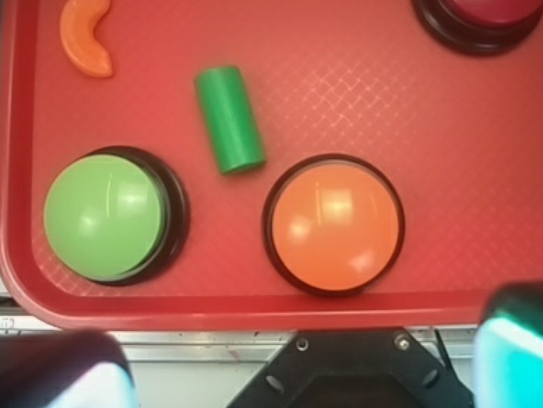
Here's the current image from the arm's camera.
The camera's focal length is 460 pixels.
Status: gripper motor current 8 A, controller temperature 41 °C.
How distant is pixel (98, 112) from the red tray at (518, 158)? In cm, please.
27.9 centimetres
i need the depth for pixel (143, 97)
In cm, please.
30.8 centimetres
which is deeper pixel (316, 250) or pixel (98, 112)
pixel (98, 112)
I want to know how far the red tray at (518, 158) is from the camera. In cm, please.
28.8 centimetres
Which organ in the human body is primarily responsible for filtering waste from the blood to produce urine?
The kidney
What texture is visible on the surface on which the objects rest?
The surface has a fine, crosshatched, woven-looking texture.
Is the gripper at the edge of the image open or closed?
It is open.
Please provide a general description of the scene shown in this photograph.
A red tray holds several colourful objects, including dome-shaped push buttons with dark bases, a green cylinder and a curved orange piece. Parts of a robotic gripper are visible along the lower edge of the image.
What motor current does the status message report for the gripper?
8 A
